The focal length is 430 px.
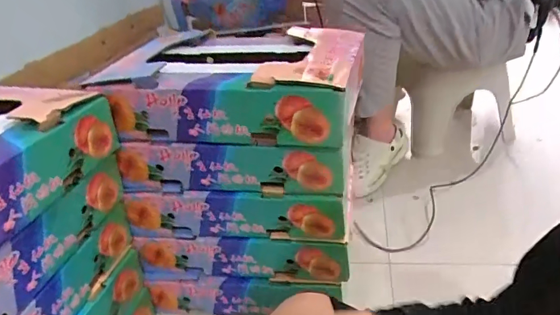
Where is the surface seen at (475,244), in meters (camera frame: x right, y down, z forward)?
(0.682, 0.304, 1.495)

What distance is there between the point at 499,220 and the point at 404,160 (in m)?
0.514

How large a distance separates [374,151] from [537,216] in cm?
80.6

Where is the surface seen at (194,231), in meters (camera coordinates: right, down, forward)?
(-0.153, 0.133, 0.781)

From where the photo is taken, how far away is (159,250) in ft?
2.658

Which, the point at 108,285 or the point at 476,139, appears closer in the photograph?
the point at 108,285

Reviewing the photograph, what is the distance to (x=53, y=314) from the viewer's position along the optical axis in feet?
1.981

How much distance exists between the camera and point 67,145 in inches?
24.96

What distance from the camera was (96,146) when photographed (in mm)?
631

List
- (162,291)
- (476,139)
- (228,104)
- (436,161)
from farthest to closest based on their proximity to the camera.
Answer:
1. (476,139)
2. (436,161)
3. (162,291)
4. (228,104)

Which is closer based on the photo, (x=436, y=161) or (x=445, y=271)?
(x=445, y=271)

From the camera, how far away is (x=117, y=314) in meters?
0.754

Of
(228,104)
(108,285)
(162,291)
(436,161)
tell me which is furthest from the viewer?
(436,161)

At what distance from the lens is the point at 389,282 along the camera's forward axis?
918mm

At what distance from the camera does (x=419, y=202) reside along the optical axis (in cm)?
112.8

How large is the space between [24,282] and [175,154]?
265 mm

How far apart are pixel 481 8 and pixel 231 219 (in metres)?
0.741

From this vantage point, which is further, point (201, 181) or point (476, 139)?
point (476, 139)

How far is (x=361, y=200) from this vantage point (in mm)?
1155

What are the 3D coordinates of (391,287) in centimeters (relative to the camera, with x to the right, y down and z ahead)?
(23.7, 27.6, 91.7)

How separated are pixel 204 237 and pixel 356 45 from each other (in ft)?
1.532

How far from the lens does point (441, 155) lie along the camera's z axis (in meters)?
1.343

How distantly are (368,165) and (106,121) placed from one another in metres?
0.703
